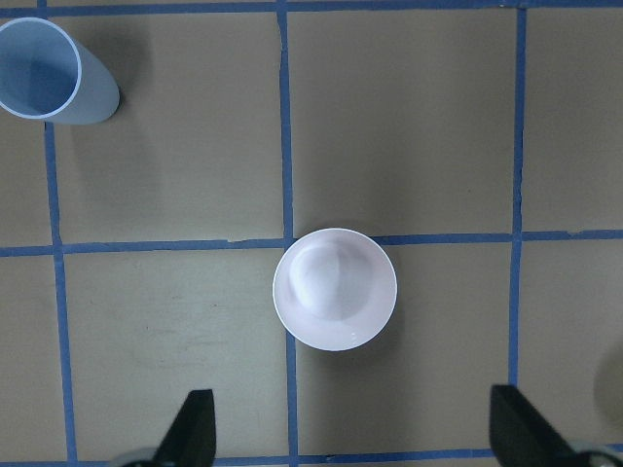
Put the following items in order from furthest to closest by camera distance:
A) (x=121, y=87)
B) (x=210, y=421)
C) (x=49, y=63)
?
(x=121, y=87) → (x=49, y=63) → (x=210, y=421)

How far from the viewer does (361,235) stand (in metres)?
0.43

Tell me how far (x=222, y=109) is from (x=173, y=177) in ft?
0.28

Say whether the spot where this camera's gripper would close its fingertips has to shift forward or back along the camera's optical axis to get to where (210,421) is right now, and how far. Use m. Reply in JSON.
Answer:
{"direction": "back", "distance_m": 0.018}

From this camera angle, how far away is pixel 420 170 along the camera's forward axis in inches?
18.55

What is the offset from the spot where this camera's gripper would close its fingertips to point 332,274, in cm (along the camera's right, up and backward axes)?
(0.7, 1.6, -31.6)

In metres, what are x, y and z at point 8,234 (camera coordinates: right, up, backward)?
(-0.320, 0.000, -0.471)

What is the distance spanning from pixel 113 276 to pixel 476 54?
1.449ft

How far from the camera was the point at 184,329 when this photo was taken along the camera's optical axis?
48.2 centimetres

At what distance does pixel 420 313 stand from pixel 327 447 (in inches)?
7.03

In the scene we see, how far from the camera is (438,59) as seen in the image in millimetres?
462

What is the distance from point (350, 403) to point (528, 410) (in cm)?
38.9

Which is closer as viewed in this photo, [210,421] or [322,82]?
[210,421]

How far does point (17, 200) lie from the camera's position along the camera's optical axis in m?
0.47

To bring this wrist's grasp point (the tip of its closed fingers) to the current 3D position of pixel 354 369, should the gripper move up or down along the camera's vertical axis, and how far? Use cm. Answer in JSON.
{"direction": "down", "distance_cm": 8.7}

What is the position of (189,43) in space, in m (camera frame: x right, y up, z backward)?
(-0.127, 0.195, -0.458)

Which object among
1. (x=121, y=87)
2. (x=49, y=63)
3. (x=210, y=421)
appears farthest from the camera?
(x=121, y=87)

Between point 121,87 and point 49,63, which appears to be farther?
point 121,87

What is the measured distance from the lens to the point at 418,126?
18.40 inches

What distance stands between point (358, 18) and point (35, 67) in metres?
0.31

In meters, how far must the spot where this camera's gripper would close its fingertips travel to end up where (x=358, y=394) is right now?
0.35

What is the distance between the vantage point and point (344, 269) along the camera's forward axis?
475 millimetres

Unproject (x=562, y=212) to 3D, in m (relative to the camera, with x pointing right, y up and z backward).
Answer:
(0.262, 0.024, -0.477)

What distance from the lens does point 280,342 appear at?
485 millimetres

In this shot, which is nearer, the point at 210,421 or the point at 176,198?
the point at 210,421

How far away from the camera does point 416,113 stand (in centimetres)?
46.6

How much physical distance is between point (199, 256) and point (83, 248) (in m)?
0.12
